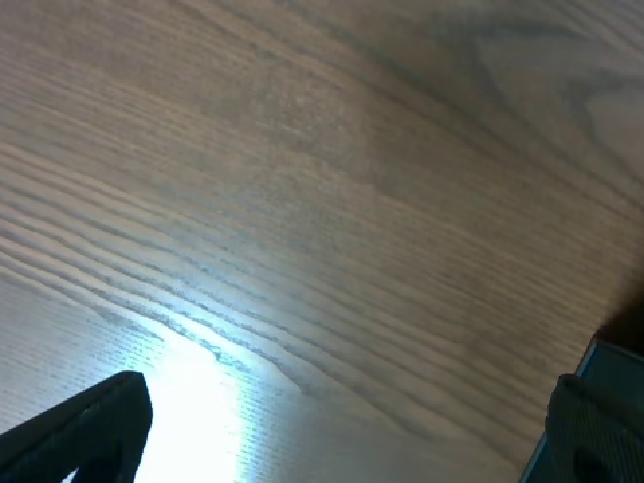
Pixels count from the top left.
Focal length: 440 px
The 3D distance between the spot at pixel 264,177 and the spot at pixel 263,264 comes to 6 cm.
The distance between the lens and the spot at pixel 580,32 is 27 cm.
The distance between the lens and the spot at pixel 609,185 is 28 cm.
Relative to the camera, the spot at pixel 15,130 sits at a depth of 27 cm.
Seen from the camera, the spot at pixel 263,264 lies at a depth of 28 cm.
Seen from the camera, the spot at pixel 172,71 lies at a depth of 27 cm.
